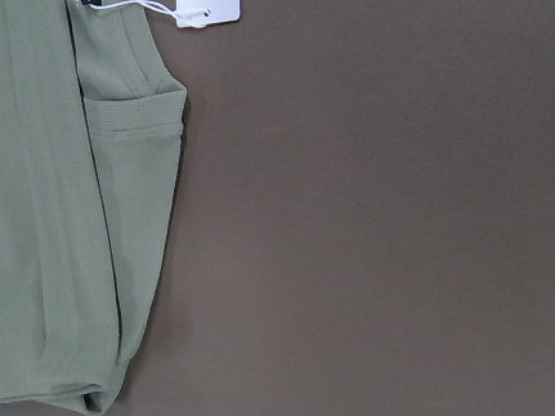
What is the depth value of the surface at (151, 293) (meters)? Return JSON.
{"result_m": 0.356}
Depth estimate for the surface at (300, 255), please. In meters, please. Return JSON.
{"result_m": 0.332}
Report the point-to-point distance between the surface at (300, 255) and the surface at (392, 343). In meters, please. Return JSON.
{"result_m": 0.067}
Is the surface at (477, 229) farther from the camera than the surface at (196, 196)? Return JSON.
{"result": false}
